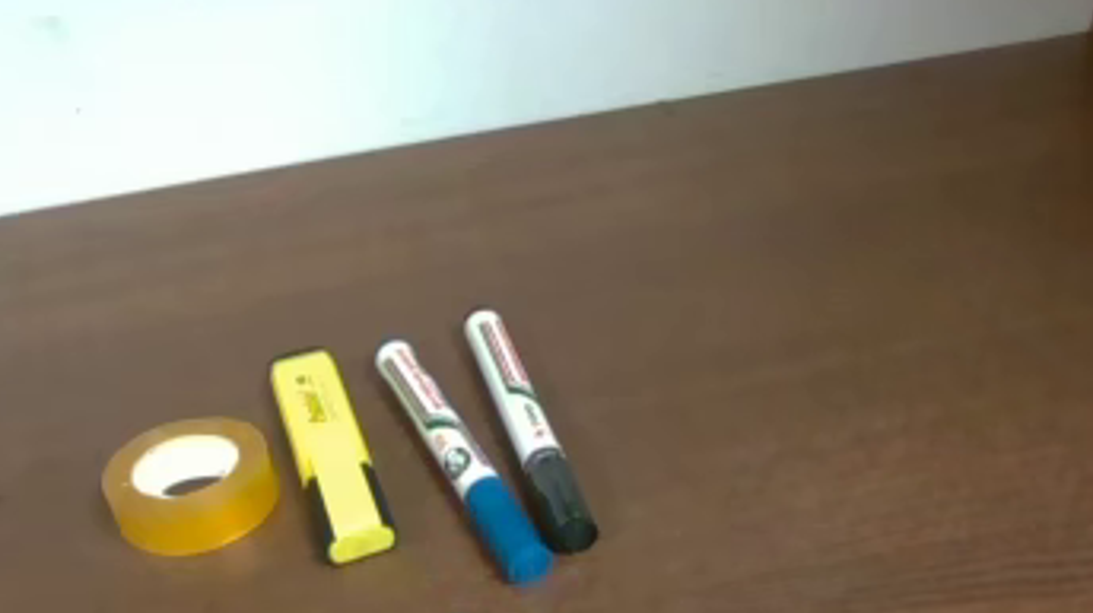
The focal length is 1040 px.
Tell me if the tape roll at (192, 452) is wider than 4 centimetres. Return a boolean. True
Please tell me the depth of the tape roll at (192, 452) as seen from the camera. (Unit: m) 0.37
